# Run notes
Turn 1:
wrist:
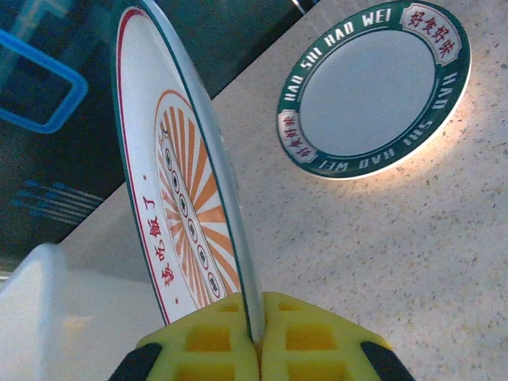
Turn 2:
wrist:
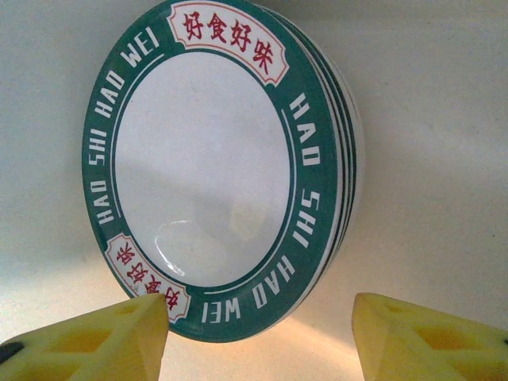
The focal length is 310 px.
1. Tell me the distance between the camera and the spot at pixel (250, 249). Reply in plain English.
Relative to the camera, the spot at pixel (250, 249) sits at a depth of 16.1cm.
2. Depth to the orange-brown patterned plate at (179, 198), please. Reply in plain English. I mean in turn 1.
The camera is separated from the orange-brown patterned plate at (179, 198) by 15.3cm.
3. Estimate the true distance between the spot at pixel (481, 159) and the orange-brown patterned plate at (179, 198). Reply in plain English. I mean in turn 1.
The estimated distance from the orange-brown patterned plate at (179, 198) to the spot at pixel (481, 159) is 21.4cm.
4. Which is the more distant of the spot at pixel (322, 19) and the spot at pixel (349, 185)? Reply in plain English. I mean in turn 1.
When the spot at pixel (322, 19) and the spot at pixel (349, 185) are compared by camera distance, the farther is the spot at pixel (322, 19).
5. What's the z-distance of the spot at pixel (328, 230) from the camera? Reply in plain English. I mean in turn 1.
Looking through the camera, the spot at pixel (328, 230) is about 28.3cm away.
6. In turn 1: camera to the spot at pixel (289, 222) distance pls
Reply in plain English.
Seen from the camera, the spot at pixel (289, 222) lies at a depth of 31.4cm.
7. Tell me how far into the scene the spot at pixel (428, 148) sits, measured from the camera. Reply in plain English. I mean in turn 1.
The distance between the lens and the spot at pixel (428, 148) is 24.8cm.
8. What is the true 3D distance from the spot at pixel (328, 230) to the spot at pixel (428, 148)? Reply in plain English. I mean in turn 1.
The distance of the spot at pixel (328, 230) from the spot at pixel (428, 148) is about 10.7cm.
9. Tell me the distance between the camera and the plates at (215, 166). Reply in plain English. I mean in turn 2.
From the lens, the plates at (215, 166) are about 17.2cm away.
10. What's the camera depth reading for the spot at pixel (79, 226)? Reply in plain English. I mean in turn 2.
Looking through the camera, the spot at pixel (79, 226) is about 23.6cm away.
